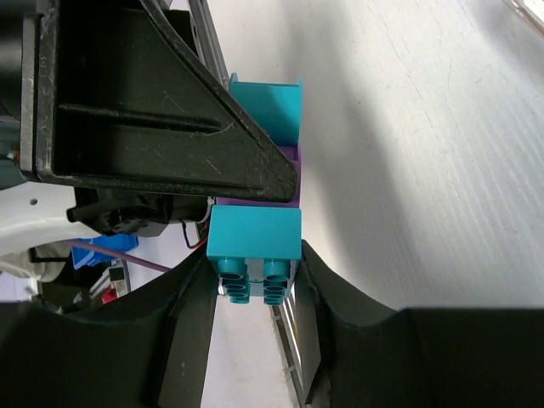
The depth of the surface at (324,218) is 28.3 centimetres.
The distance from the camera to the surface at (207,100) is 11.3 centimetres.
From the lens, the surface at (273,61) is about 32.5 centimetres away.
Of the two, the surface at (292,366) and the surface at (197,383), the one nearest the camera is the surface at (197,383).
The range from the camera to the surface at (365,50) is 24.4 centimetres.
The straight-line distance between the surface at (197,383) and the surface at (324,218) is 20.2 centimetres.
